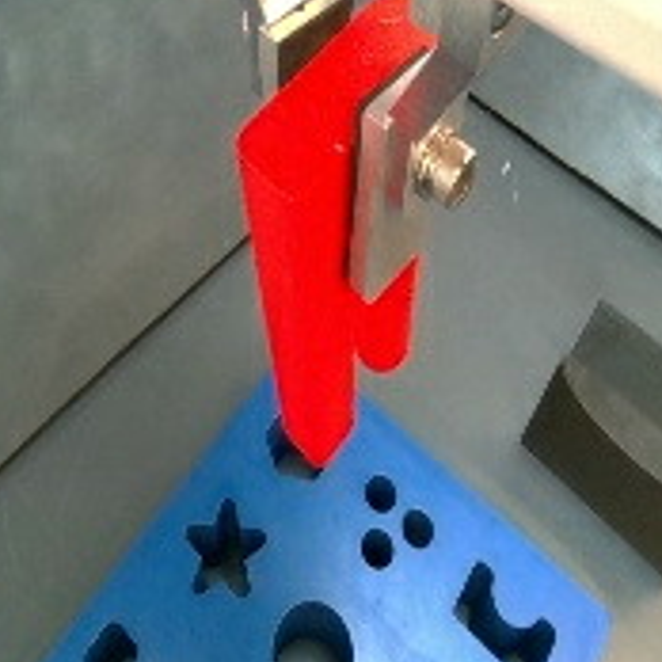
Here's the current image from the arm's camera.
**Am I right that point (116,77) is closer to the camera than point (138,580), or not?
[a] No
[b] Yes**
a

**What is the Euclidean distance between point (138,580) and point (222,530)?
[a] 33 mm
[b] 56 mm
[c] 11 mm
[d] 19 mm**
b

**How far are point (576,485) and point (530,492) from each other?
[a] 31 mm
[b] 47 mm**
a

